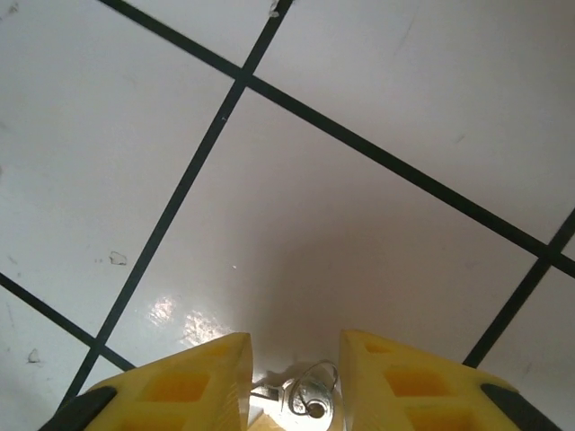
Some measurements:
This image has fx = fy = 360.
### How much must you move, and which ways, to put your fingers on the key near (310, 401) (cm)? Say it as you would aloud.
right: one centimetre, then down: three centimetres, then forward: zero centimetres

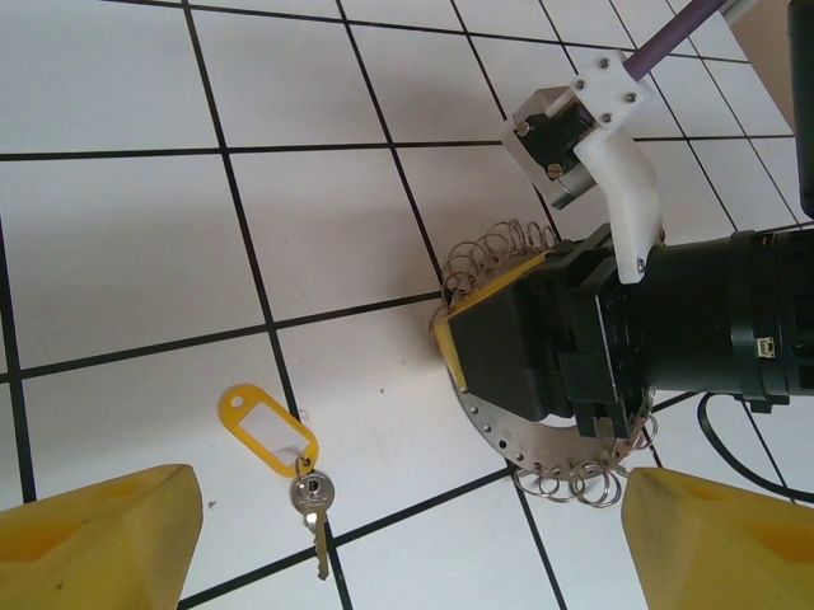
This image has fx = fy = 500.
### How much must you move, and which ways, to put your fingers on the tiny brass-tan key near (313, 498) (cm)? Say it as you would aloud.
left: four centimetres, then down: ten centimetres, then forward: nine centimetres

